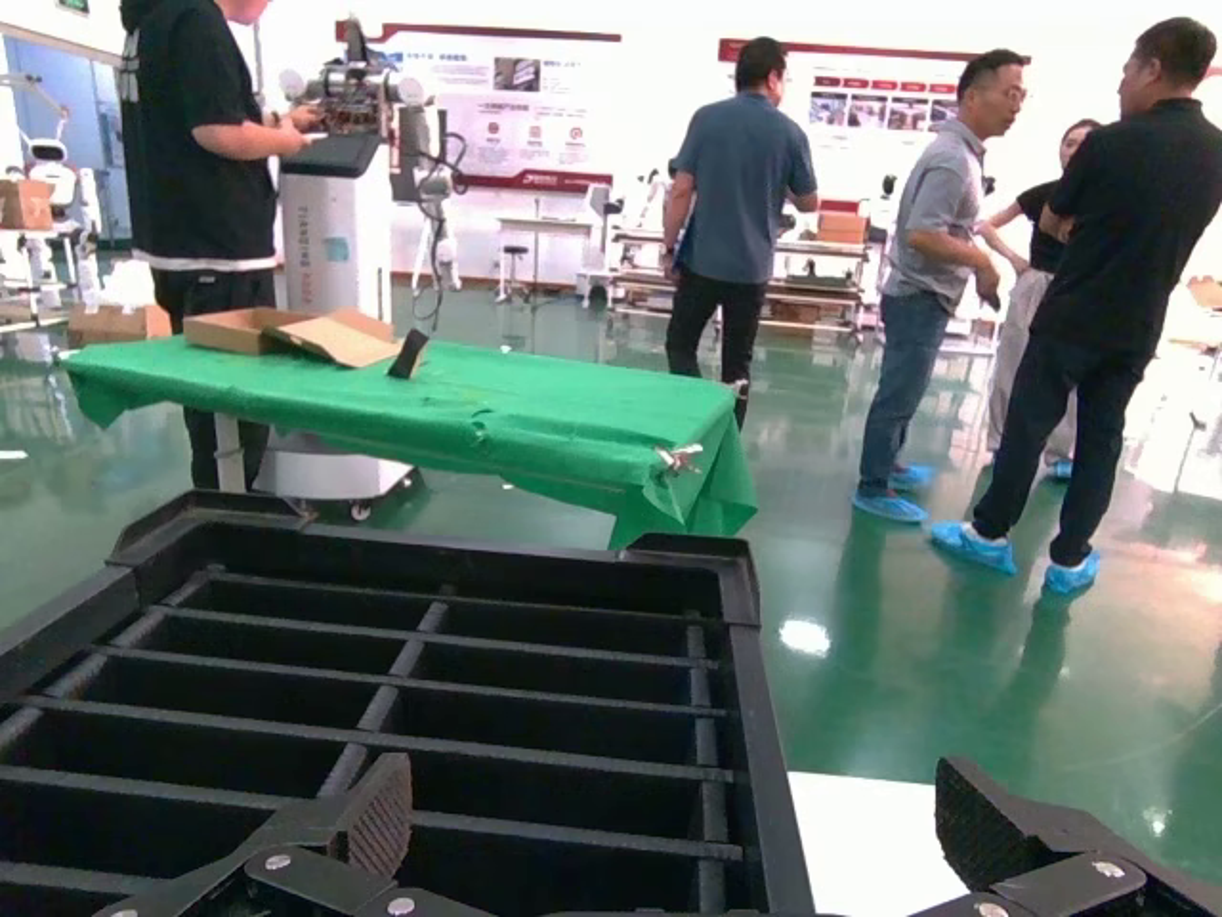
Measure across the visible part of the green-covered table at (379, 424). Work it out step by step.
Physical size ≈ 133.2 cm
Opposite edges: (72, 384), (752, 474)
Size in the image = √((752 − 72)² + (474 − 384)²) = 686 px
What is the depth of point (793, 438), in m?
3.712
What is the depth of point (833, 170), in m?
6.748
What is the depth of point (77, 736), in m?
0.294
